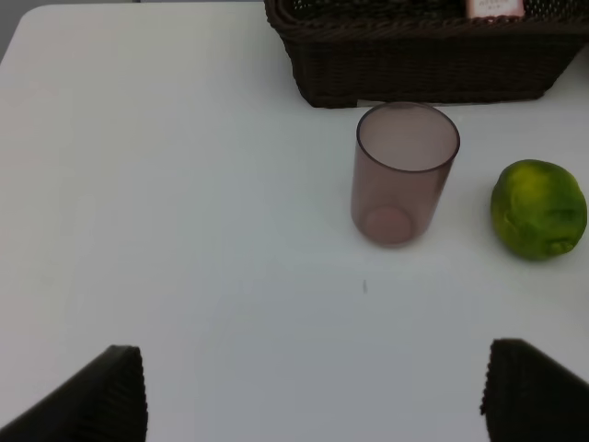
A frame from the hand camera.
Which way should the cup slide to reach the farther side edge of the photo, left or right? left
Because of the dark basket at (422,65), which side of the frame is the safe lane, left or right? left
